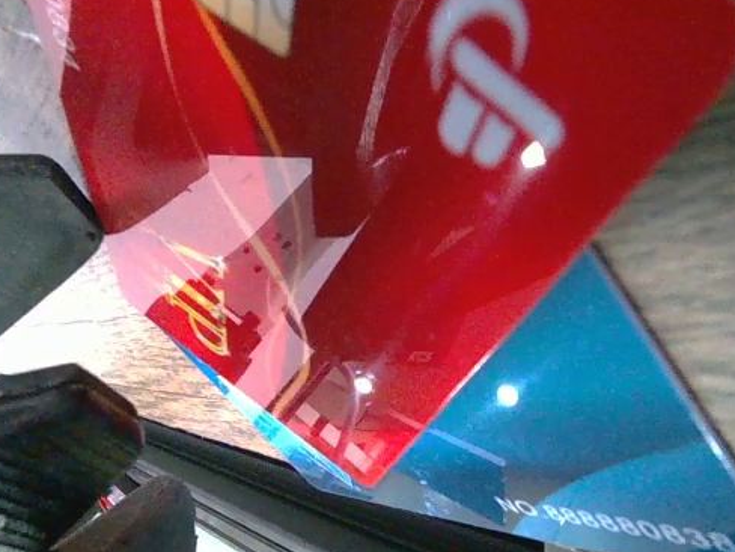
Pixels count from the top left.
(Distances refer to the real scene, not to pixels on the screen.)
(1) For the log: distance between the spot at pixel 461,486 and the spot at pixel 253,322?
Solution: 3.4 cm
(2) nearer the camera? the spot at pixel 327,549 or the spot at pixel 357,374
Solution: the spot at pixel 357,374
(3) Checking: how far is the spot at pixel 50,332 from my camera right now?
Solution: 17.8 cm
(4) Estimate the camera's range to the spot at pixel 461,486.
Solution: 7.3 cm
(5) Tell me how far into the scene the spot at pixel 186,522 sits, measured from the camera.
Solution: 8.9 cm
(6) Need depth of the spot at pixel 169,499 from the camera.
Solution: 8.2 cm
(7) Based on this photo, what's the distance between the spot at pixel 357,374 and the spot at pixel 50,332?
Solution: 14.5 cm
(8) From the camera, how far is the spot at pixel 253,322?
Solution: 7.6 cm
